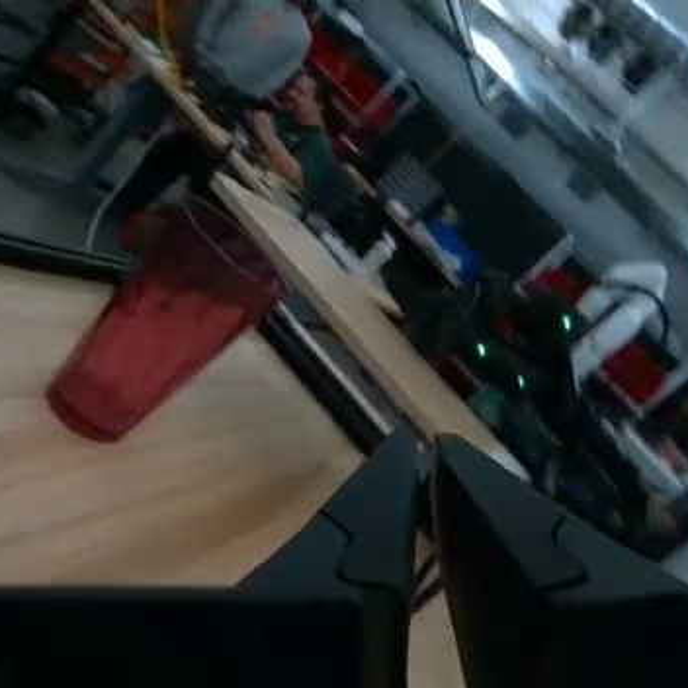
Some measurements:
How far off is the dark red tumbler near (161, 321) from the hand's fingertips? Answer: 31.7 cm
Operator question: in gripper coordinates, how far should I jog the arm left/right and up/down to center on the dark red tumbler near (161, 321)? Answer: left by 13.9 cm, down by 5.7 cm
